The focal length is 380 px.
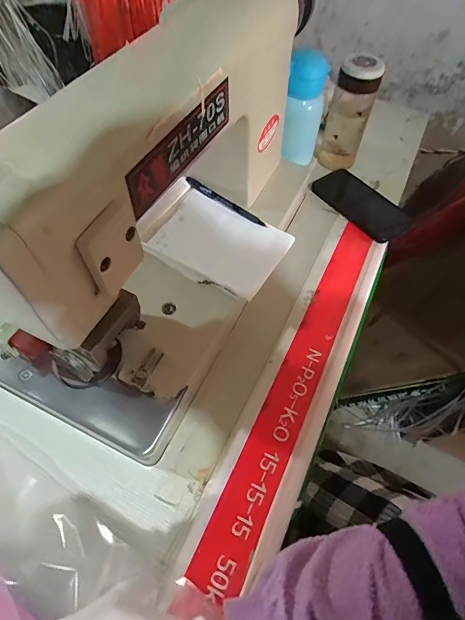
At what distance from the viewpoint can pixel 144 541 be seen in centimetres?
38.4

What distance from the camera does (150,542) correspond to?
1.259ft

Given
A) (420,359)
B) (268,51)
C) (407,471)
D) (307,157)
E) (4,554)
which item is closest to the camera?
(4,554)

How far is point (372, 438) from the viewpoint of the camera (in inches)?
43.03

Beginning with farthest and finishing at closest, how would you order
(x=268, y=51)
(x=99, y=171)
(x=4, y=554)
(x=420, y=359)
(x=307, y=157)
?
(x=420, y=359), (x=307, y=157), (x=268, y=51), (x=4, y=554), (x=99, y=171)

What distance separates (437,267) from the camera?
908 millimetres

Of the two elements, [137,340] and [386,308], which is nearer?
[137,340]

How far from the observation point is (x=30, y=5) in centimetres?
108.2

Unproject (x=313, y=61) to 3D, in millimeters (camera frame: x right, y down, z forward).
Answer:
(120, -367, 564)

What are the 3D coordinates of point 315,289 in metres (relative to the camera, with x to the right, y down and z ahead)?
(0.118, -0.029, 0.542)

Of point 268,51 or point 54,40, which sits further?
point 54,40

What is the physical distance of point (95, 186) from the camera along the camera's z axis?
0.850 ft

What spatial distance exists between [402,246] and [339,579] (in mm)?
823

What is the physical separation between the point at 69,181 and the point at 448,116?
37.09 inches

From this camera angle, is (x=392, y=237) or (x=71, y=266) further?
(x=392, y=237)

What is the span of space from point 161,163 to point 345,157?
1.532 feet

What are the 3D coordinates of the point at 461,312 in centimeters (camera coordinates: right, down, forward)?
(57.1, 0.7, 95.2)

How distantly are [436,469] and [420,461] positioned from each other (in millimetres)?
42

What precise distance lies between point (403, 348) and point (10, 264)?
35.77 inches

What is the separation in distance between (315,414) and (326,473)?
129mm

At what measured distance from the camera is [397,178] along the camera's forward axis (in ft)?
2.458

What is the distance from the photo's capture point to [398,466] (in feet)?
3.514

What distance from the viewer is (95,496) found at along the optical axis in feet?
1.320
